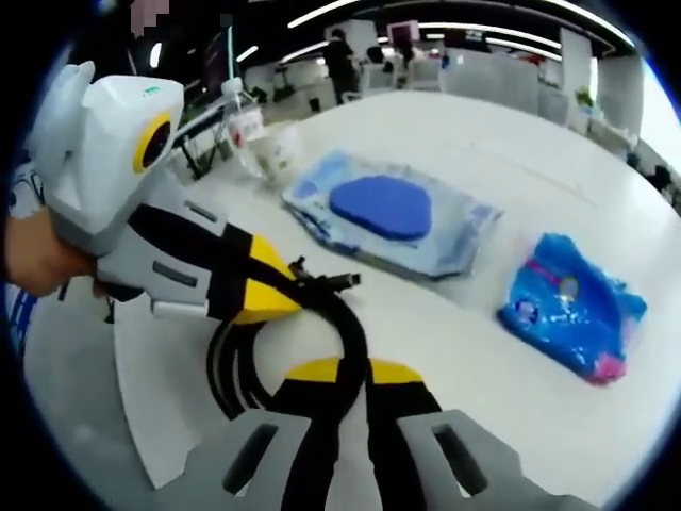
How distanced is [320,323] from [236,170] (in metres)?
0.397

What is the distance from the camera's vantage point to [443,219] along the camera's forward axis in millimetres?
181

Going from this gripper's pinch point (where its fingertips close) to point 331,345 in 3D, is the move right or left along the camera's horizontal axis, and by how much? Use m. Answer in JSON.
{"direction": "left", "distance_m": 0.024}

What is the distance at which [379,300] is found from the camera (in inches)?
6.04

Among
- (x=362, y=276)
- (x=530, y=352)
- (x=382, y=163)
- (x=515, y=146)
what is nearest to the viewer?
(x=530, y=352)

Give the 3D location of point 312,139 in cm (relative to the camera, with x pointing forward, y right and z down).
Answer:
(41.8, -7.9, -24.8)

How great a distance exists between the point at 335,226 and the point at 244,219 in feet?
0.433

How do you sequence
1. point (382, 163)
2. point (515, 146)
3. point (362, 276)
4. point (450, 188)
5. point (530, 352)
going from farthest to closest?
point (515, 146) > point (382, 163) > point (450, 188) > point (362, 276) > point (530, 352)

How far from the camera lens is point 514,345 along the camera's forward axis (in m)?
0.109

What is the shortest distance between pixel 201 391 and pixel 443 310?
0.188 m

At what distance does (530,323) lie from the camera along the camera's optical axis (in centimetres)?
10.8

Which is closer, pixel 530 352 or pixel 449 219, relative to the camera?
pixel 530 352

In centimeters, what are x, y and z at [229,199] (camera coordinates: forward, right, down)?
(31.1, -19.1, -9.4)

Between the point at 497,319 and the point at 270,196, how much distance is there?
0.288m

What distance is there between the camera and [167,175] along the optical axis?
101 millimetres

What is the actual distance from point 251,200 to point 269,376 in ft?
0.793

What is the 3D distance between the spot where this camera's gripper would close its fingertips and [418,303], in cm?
4.7

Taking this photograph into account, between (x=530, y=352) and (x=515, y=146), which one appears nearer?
(x=530, y=352)

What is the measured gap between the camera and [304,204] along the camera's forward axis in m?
0.231

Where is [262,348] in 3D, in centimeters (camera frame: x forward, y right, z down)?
(14.2, -6.2, 6.3)

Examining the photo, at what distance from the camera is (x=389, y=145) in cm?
32.7

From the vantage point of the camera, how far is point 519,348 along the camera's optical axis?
0.351 feet

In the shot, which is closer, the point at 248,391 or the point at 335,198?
the point at 248,391

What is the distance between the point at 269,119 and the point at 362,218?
4865 mm

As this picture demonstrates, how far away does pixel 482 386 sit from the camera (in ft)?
0.327

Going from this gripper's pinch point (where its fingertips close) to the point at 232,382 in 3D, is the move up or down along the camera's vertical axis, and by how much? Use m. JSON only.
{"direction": "down", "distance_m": 0.029}

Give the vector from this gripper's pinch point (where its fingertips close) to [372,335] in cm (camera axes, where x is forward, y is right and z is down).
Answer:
(0.9, 0.3, -0.7)
